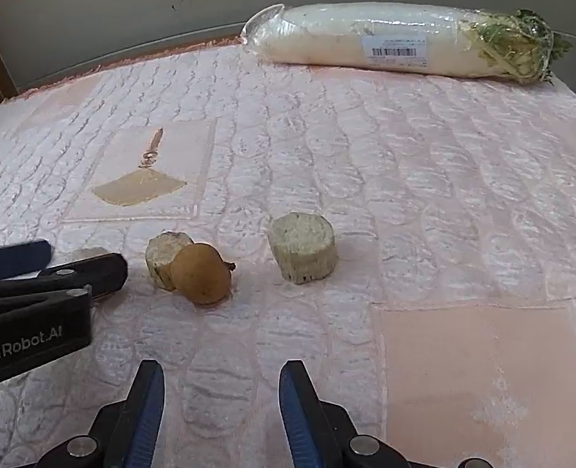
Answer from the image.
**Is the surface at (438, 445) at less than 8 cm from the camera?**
No

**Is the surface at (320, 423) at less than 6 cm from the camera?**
No

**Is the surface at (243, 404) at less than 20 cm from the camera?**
Yes

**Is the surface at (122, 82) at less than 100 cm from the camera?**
Yes

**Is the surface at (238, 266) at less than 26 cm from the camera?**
Yes

